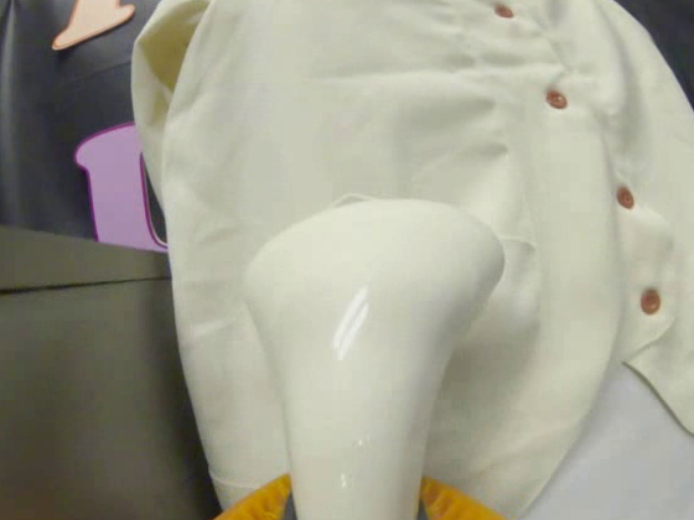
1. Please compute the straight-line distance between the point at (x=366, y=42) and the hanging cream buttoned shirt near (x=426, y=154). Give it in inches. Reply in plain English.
Roughly 3.6 inches in a straight line.
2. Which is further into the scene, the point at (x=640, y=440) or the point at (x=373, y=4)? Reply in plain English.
The point at (x=373, y=4) is more distant.
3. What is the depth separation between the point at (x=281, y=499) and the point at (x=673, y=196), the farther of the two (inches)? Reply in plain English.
Roughly 4.4 inches.
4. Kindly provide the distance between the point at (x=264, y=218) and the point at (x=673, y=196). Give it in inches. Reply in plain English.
Approximately 10.7 inches.
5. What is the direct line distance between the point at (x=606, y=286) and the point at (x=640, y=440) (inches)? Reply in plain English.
Around 4.5 inches, point to point.
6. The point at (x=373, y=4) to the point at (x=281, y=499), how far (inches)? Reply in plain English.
11.8 inches or so.
